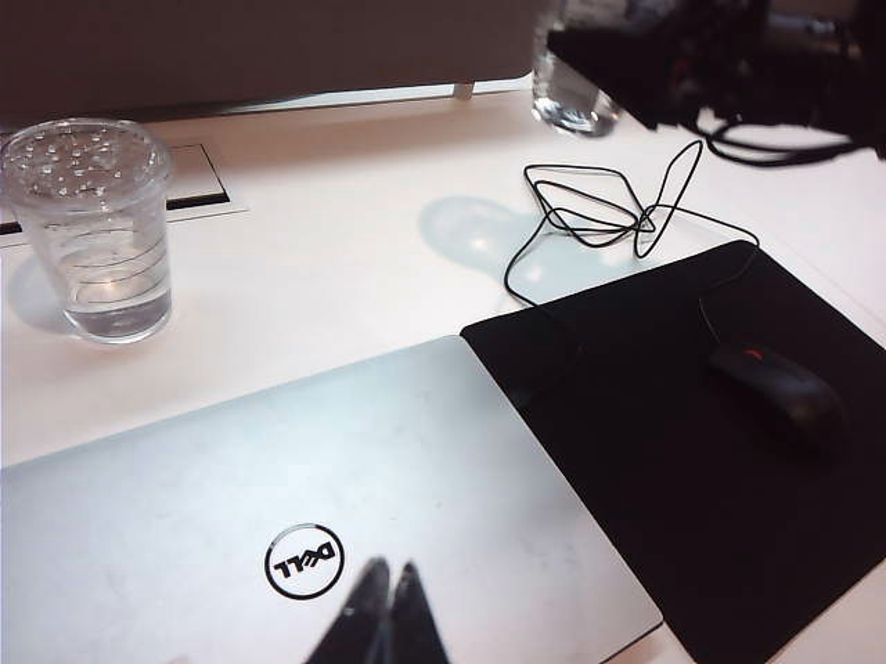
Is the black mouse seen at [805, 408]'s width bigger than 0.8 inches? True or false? True
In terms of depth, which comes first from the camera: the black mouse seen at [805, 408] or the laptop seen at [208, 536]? laptop
